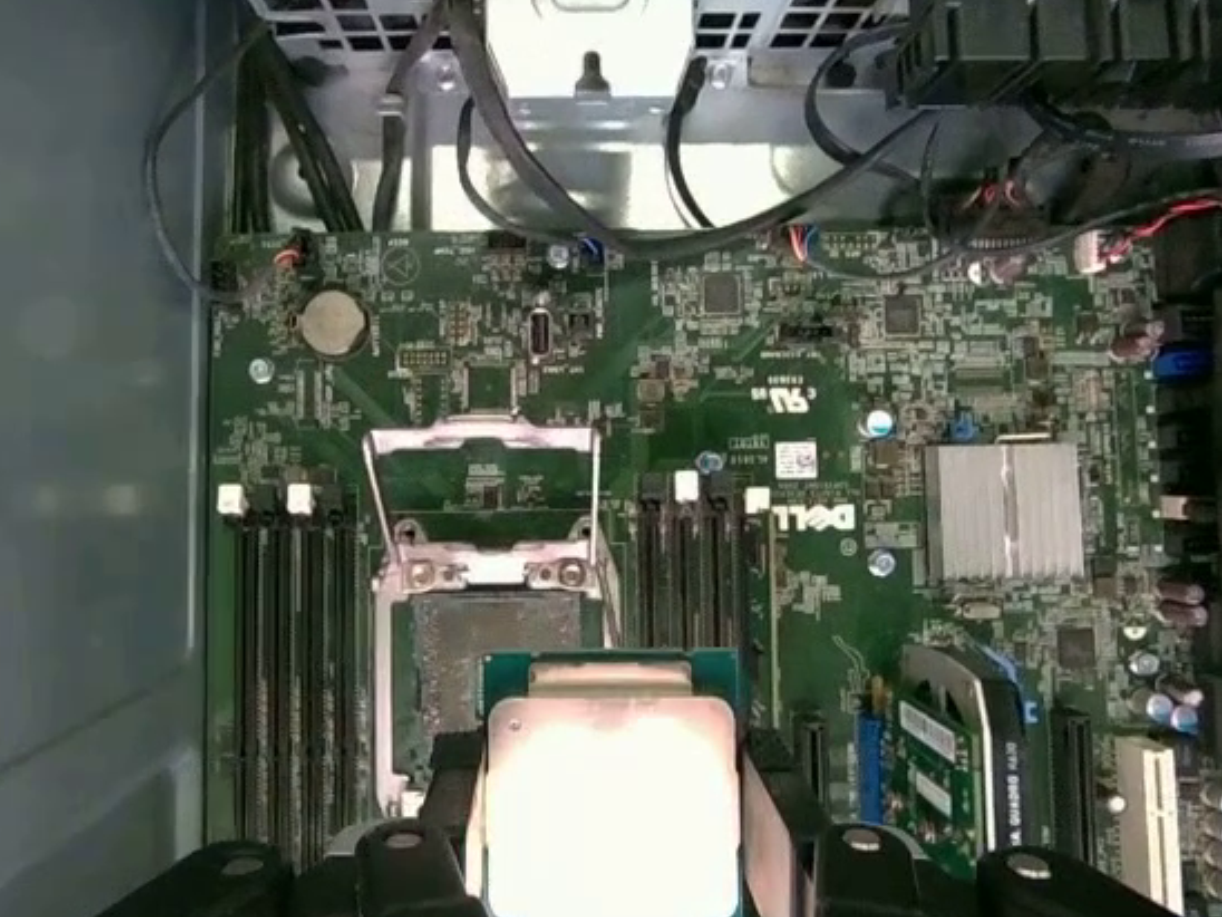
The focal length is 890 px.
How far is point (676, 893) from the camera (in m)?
0.147
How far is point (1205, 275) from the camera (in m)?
0.264
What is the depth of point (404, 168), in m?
0.300
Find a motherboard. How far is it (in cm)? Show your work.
Location: (509, 485)
Edges: (209, 562), (1199, 590)
Span in pixels = sqrt((1199 - 209)**2 + (590 - 562)**2) = 990 px
Physical span ~ 30.5 cm
Distance = focal length * physical span / span in pixels = 890 * 30.5 / 990 = 27.4 cm
